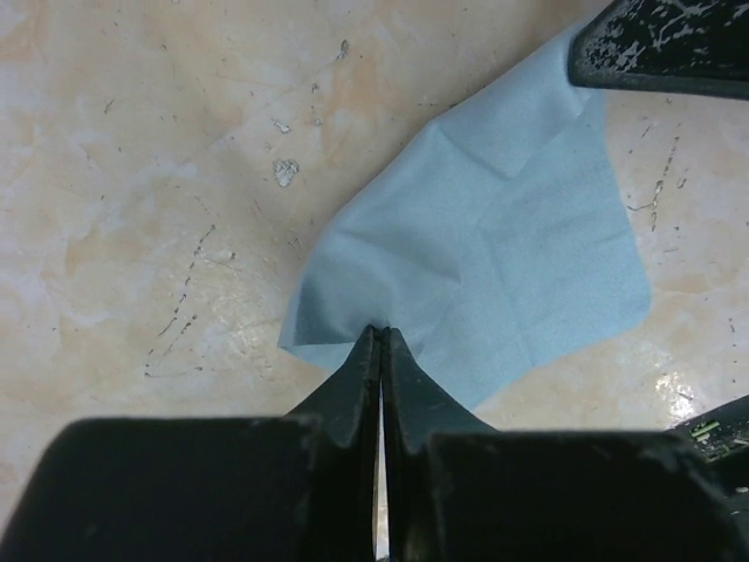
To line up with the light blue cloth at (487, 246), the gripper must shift right.
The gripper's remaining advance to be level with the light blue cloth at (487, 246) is 3.3 centimeters.
